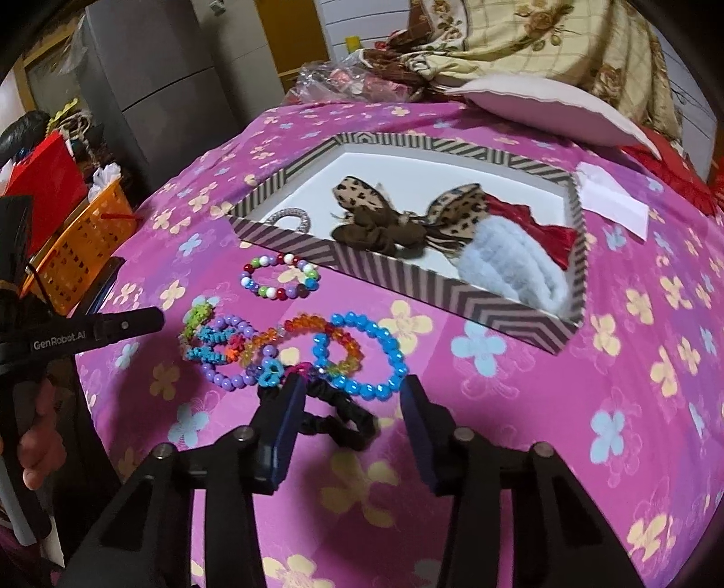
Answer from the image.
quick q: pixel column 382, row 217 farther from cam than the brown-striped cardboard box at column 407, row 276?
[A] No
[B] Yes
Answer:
[B] Yes
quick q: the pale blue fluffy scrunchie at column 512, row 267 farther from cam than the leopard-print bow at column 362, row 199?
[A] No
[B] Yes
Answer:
[A] No
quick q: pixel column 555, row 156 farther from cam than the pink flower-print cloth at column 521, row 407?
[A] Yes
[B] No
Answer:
[A] Yes
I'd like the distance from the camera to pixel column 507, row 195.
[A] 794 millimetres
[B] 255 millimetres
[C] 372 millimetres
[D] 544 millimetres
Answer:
[B] 255 millimetres
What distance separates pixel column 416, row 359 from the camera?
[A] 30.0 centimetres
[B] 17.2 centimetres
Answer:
[B] 17.2 centimetres
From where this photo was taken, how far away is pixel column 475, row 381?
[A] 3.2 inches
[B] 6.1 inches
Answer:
[B] 6.1 inches
